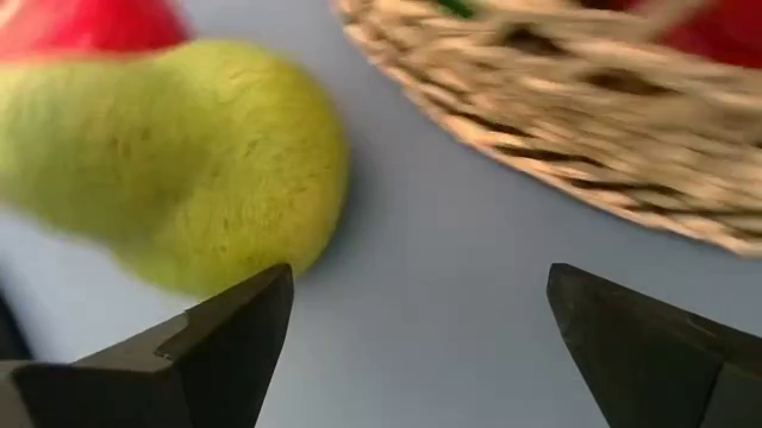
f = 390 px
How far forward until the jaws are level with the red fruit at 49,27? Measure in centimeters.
4.2 cm
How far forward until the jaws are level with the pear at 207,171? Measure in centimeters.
0.8 cm
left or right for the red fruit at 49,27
Left
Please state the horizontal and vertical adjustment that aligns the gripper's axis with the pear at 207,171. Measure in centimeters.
Left by 5.9 cm, up by 3.1 cm
